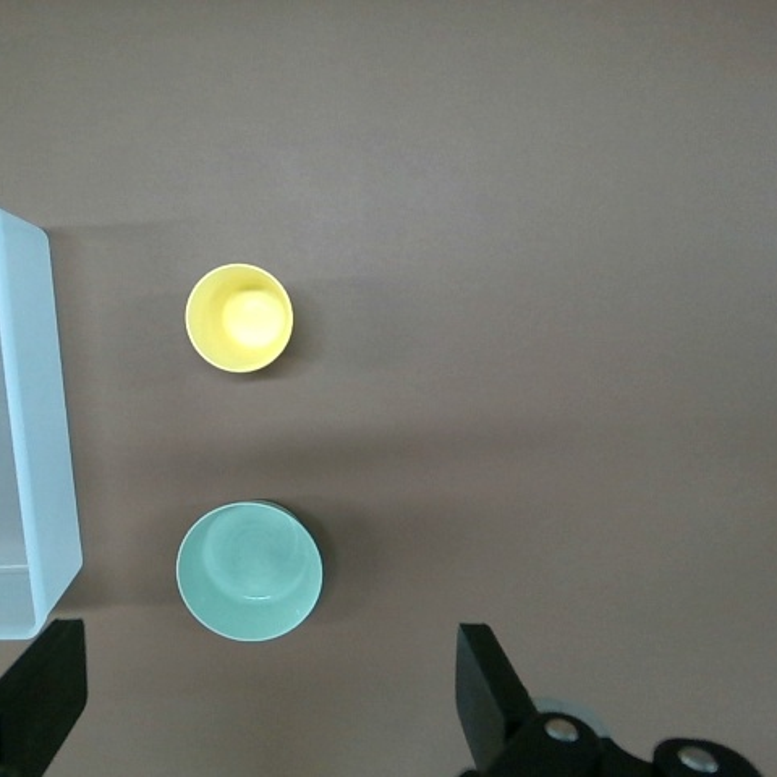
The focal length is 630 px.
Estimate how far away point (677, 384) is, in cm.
52.5
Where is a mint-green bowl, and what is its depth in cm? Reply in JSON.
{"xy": [250, 567], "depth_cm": 56.2}
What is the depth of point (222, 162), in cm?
50.9
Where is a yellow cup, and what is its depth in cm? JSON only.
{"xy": [238, 306], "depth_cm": 52.1}
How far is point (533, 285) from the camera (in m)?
0.52
